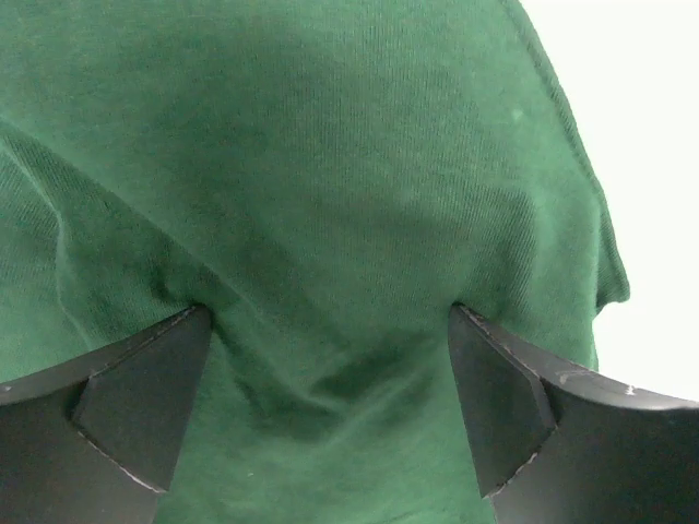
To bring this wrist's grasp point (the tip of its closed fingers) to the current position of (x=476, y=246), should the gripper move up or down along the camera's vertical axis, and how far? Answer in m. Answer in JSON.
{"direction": "up", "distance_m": 0.023}

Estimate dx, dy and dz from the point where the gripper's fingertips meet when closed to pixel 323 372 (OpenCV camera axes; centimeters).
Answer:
(-0.1, 2.2, 0.5)

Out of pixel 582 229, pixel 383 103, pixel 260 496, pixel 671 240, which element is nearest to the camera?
pixel 383 103

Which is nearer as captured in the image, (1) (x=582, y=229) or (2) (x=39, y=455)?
(2) (x=39, y=455)

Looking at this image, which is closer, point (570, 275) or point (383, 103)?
point (383, 103)

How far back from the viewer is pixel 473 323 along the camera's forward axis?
12.1 cm

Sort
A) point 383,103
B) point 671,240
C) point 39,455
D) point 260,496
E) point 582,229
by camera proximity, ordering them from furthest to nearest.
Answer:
point 260,496 → point 671,240 → point 582,229 → point 383,103 → point 39,455

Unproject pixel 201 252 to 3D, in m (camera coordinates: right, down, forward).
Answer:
(-0.043, -0.004, 0.133)

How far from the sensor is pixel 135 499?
0.326 feet

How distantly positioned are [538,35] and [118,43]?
114 millimetres

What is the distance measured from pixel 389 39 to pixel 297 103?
0.029 m

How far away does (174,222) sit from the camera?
129 mm

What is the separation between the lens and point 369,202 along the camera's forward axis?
12.7 cm

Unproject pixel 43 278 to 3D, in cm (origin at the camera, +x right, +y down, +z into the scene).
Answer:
(-9.5, 0.4, 13.6)

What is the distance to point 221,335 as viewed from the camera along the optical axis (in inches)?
5.89

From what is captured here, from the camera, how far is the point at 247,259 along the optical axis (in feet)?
0.441

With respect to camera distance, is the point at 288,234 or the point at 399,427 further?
the point at 399,427

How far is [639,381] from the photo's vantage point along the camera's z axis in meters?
0.193

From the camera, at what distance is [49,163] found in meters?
0.120

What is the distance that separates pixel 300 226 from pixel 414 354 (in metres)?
0.064

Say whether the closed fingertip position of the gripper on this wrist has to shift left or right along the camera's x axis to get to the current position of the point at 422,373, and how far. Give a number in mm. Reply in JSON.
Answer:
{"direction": "right", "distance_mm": 35}

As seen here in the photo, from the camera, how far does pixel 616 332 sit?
178 millimetres

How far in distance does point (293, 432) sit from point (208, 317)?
5.8 cm

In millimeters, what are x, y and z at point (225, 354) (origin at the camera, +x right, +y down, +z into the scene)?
(-41, 31, 153)

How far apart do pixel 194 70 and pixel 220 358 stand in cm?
9.4

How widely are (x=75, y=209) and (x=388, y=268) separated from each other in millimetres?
96

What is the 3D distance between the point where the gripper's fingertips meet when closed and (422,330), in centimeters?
3.4
